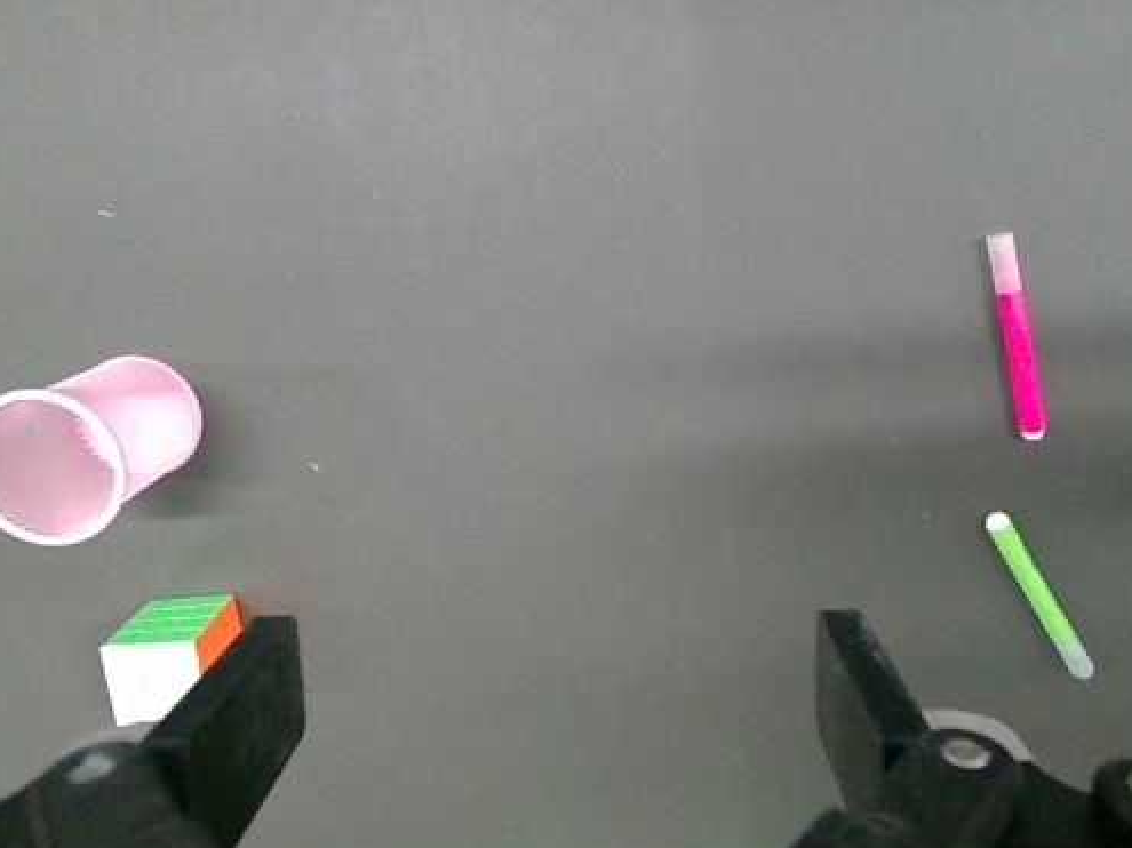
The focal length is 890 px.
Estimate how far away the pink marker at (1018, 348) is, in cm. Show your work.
True size ≈ 13.2 cm
Endpoints: (1000, 233), (1034, 440)
Size in the image = √((1034 - 1000)² + (440 - 233)²) = 210 px
Distance from the camera = focal length × true size / size in the image = 890 × 13.2 / 210 = 55.9 cm
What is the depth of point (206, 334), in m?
0.561
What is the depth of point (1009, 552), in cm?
56.3
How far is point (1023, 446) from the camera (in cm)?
55.9
